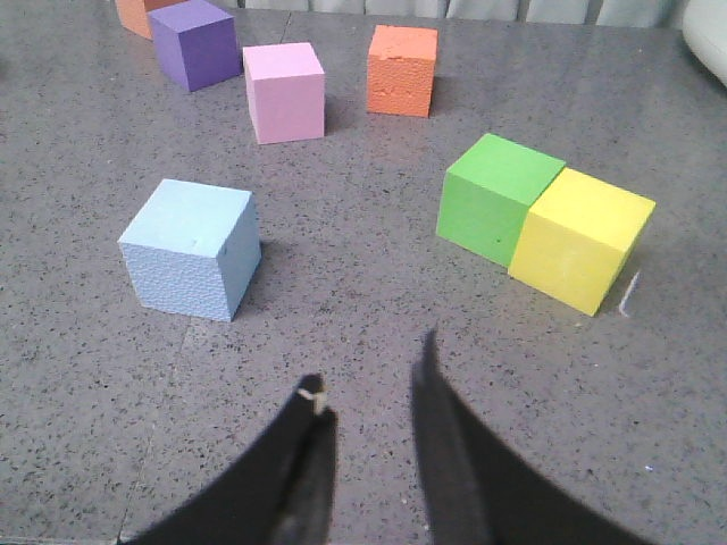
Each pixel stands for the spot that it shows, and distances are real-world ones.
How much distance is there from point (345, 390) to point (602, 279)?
17.1 cm

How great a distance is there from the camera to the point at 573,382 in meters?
0.333

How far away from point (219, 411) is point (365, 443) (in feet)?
0.271

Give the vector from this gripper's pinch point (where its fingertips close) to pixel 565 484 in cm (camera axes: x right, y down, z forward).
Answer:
(10.2, 8.3, 17.3)

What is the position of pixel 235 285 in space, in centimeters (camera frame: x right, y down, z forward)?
(-7.9, 1.7, 35.4)

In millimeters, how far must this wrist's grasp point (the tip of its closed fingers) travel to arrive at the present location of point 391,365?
223

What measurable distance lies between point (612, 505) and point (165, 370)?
252mm

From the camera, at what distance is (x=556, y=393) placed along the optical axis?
1.071 ft

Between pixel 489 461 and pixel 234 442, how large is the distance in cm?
24.6

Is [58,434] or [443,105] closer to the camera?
[58,434]

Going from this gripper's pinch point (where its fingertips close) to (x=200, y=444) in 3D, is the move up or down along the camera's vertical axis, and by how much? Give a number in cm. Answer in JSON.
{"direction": "down", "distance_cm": 6.6}

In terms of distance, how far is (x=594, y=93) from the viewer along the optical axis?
1.908 ft

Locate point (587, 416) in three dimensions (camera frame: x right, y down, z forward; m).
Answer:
(0.128, 0.088, 0.317)

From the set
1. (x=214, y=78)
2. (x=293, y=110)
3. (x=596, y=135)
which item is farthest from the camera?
(x=214, y=78)

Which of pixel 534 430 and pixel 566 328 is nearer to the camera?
pixel 534 430

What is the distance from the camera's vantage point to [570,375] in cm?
33.6

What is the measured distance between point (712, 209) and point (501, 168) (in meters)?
0.201

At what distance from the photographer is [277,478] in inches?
2.99

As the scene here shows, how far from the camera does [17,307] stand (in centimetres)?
35.9

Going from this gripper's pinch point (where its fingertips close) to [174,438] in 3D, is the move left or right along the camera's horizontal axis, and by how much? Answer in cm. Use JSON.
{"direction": "left", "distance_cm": 10.2}

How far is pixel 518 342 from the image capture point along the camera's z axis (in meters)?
0.352

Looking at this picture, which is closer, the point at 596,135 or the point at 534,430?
the point at 534,430

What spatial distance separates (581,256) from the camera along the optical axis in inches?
13.63

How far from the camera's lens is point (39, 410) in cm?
30.9

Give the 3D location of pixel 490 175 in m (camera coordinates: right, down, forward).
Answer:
(0.087, -0.056, 0.375)

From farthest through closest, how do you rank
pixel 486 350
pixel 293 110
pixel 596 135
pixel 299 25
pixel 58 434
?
pixel 299 25 → pixel 596 135 → pixel 293 110 → pixel 486 350 → pixel 58 434

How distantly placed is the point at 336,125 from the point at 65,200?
0.238 metres
